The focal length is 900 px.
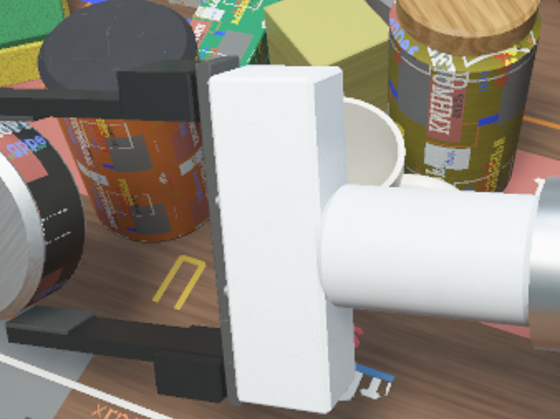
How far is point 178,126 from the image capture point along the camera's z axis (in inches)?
17.09

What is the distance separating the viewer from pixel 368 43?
49.4cm

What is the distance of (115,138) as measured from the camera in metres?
0.426

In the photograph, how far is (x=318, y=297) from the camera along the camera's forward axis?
0.310m

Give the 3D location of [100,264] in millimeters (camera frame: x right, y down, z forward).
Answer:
(-96, 30, 489)

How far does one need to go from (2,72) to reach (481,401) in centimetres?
35.1

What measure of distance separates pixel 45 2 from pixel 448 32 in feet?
0.936

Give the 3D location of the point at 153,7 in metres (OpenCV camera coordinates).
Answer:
(-0.060, -0.097, 0.445)

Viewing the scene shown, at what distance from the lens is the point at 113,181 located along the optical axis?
45.2 cm

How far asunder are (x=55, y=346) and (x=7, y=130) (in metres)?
0.089

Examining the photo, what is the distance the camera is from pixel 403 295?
29.0 cm

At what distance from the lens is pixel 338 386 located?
12.97 inches

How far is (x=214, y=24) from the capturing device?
544mm

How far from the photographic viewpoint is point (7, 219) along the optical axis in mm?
355

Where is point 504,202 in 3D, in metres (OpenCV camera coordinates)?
(0.072, -0.002, 0.282)
